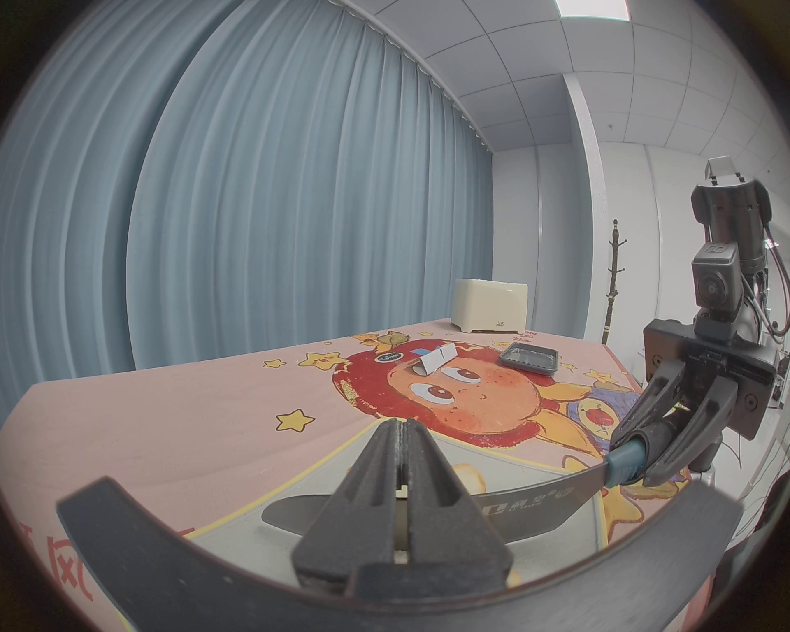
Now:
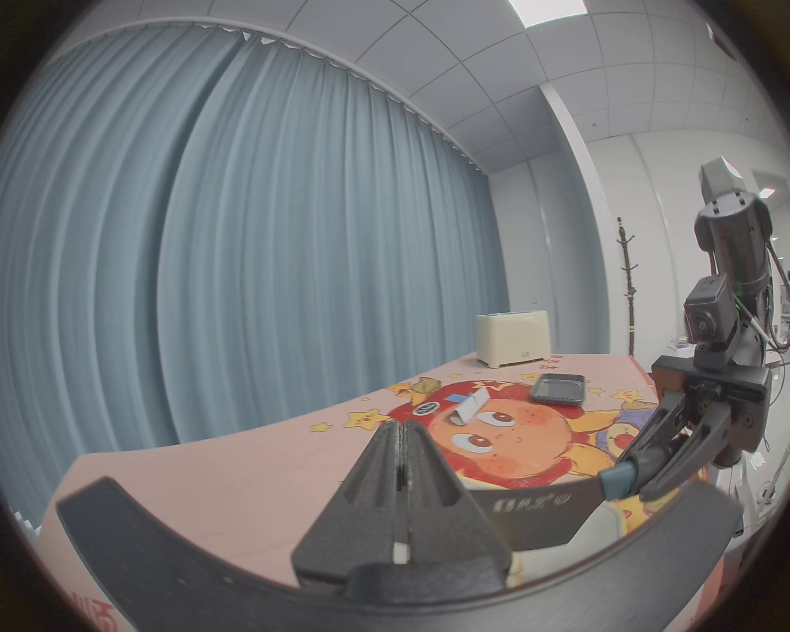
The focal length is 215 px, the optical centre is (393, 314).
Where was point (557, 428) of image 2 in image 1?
[525, 392]
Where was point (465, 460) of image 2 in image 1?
[421, 408]
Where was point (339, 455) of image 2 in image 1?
[286, 389]
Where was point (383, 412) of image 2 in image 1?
[343, 356]
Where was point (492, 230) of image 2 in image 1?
[487, 207]
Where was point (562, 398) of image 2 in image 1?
[533, 365]
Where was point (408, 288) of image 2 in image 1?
[392, 248]
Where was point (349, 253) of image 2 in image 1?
[334, 202]
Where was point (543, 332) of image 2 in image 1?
[521, 306]
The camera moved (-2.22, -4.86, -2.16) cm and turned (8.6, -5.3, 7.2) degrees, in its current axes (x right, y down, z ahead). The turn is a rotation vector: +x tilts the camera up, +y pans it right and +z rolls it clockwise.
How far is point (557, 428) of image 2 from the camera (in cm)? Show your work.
Match in image 1: (525, 392)
Lens distortion: too large to triangulate
Depth by eye ≈ 24.4 cm
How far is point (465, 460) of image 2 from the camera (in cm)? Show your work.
Match in image 1: (421, 408)
Lens distortion: too large to triangulate
Depth by eye ≈ 22.5 cm
